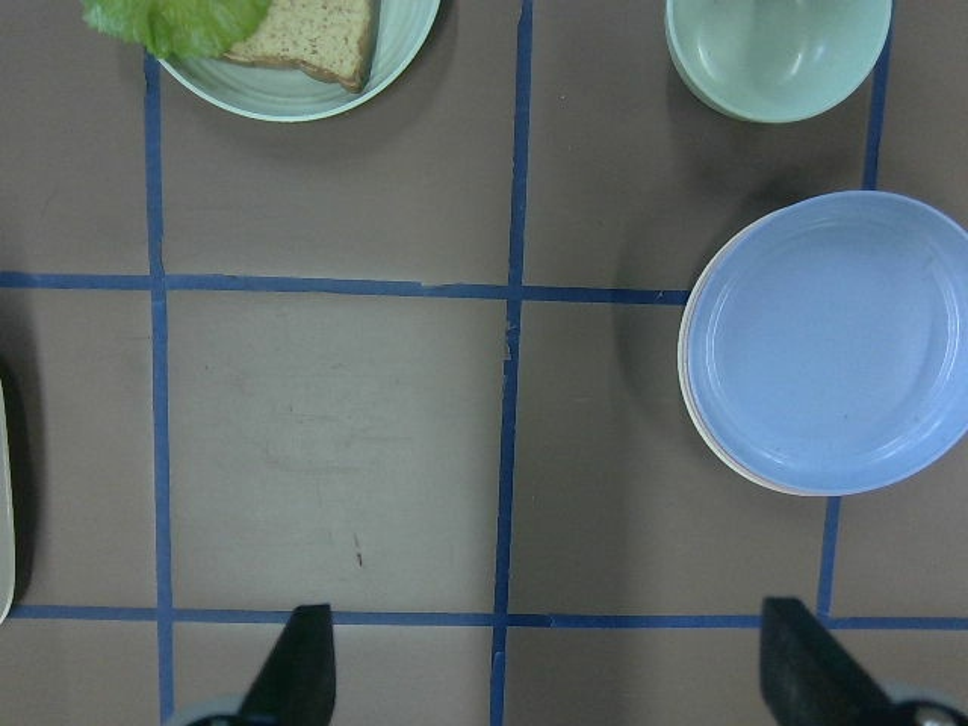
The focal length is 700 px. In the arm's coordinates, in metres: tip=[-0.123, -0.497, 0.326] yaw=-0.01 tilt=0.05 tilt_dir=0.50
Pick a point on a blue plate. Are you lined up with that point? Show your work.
Blue plate: pixel (825, 333)
Spot straight below the gripper: (487, 406)
Gap right in the image ~ 0.237 m
Gap up in the image ~ 0.046 m
Image right, in the arm's axes = (cos(yaw), sin(yaw)) = (cos(-0.01), sin(-0.01)) = (1.000, -0.010)
Image up, in the arm's axes = (-sin(yaw), cos(yaw)) = (0.010, 1.000)
Move = gap right * image right + gap up * image up = 0.237 * (1.000, -0.010) + 0.046 * (0.010, 1.000) = (0.237, 0.044) m
Target = tip + move = (-0.123, -0.497) + (0.237, 0.044) = (0.114, -0.453) m
Distance to move = sqrt(0.237**2 + 0.044**2) = 0.241 m
Lined up (within 0.02 m)? 0.241 >= 0.02, so no
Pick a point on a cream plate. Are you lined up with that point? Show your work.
Cream plate: pixel (263, 94)
Spot straight below the gripper: (487, 406)
Gap right in the image ~ -0.141 m
Gap up in the image ~ 0.209 m
Image right, in the arm's axes = (cos(yaw), sin(yaw)) = (cos(-0.01), sin(-0.01)) = (1.000, -0.010)
Image up, in the arm's axes = (-sin(yaw), cos(yaw)) = (0.010, 1.000)
Move = gap right * image right + gap up * image up = -0.141 * (1.000, -0.010) + 0.209 * (0.010, 1.000) = (-0.139, 0.210) m
Target = tip + move = (-0.123, -0.497) + (-0.139, 0.210) = (-0.262, -0.287) m
Distance to move = sqrt((-0.139)**2 + 0.210**2) = 0.252 m
Lined up (within 0.02 m)? 0.252 >= 0.02, so no
